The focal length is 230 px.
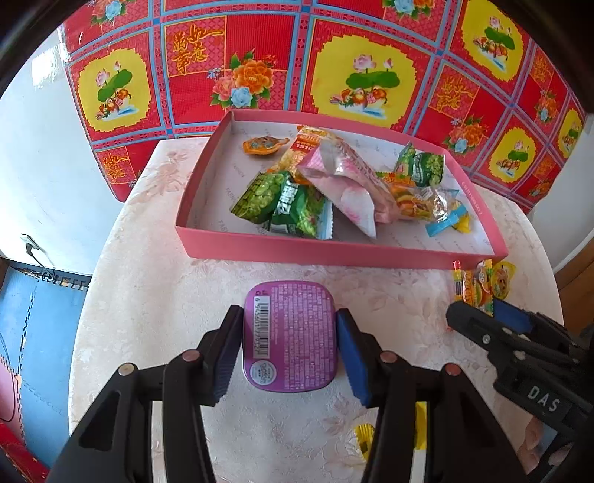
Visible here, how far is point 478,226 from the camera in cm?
18.4

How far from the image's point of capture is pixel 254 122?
221 mm

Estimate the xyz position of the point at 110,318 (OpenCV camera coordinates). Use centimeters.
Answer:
(-11.5, 4.3, 11.0)

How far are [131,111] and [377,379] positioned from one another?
333 millimetres

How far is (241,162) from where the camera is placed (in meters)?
0.200

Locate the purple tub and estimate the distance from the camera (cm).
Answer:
(290,336), 10.4 cm

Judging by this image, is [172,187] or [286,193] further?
[172,187]

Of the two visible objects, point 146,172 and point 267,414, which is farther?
point 146,172

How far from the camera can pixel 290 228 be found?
0.479 ft

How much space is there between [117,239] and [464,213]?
31.7cm

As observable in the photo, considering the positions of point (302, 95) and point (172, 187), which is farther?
point (302, 95)

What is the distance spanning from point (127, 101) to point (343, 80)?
250mm

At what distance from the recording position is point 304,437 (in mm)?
92

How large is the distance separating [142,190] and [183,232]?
0.336 feet

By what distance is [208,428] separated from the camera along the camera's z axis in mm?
89

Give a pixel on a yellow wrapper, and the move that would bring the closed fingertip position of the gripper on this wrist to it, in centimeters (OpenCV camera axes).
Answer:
(365, 436), offset (4.2, 6.3, -4.5)

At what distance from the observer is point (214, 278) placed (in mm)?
138

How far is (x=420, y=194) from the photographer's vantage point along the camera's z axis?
0.577 feet

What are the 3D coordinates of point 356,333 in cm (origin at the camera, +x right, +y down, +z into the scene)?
(3.1, 3.6, 9.3)

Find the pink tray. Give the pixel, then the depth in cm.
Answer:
(315, 252), 13.5 cm
